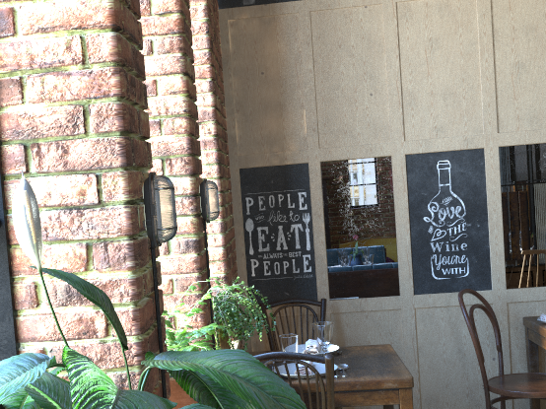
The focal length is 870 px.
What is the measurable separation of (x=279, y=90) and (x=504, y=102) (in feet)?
3.91

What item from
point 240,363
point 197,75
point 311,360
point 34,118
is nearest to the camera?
point 240,363

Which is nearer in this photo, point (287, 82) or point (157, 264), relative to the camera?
point (157, 264)

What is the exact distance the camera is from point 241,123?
4.85 m

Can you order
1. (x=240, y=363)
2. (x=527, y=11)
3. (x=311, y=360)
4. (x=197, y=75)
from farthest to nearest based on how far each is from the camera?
1. (x=527, y=11)
2. (x=197, y=75)
3. (x=311, y=360)
4. (x=240, y=363)

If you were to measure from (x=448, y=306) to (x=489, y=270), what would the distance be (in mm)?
289

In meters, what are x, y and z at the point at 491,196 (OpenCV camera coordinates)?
(1.16, -0.04, 4.84)

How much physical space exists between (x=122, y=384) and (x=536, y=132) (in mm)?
3677

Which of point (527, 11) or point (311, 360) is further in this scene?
point (527, 11)

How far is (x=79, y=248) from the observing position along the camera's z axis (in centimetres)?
163

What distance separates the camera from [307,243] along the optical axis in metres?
4.86

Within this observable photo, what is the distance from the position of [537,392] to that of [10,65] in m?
3.38

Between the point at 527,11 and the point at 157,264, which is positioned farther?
the point at 527,11

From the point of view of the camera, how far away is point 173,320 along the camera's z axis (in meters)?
2.85

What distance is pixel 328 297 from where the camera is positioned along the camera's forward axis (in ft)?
15.9

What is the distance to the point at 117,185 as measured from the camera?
5.33 ft

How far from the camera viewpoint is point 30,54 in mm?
1622

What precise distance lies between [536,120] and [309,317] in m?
1.59

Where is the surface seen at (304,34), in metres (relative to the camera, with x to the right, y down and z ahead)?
(0.16, -0.92, 4.83)

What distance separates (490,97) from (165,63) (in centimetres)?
249

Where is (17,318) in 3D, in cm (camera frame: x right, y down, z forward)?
(-49, 22, 163)

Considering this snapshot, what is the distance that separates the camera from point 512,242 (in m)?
4.85

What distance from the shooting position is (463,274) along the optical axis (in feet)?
15.9
